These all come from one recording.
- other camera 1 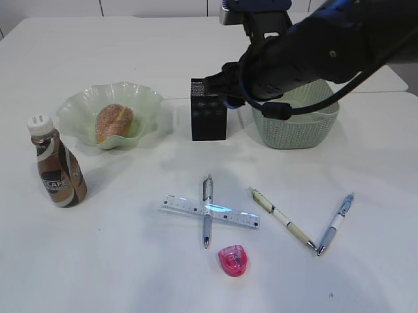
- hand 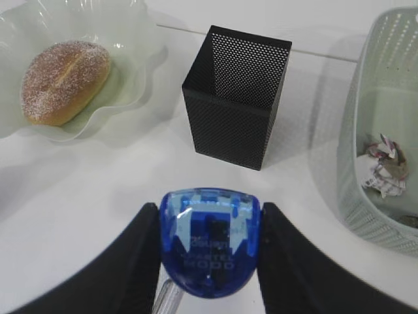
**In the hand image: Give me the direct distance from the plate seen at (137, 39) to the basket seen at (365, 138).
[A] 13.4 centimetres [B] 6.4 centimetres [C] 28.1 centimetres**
[C]

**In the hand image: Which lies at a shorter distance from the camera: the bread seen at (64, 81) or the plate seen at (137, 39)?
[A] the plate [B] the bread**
[B]

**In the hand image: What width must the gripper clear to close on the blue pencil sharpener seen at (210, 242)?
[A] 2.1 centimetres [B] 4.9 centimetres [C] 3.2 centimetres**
[C]

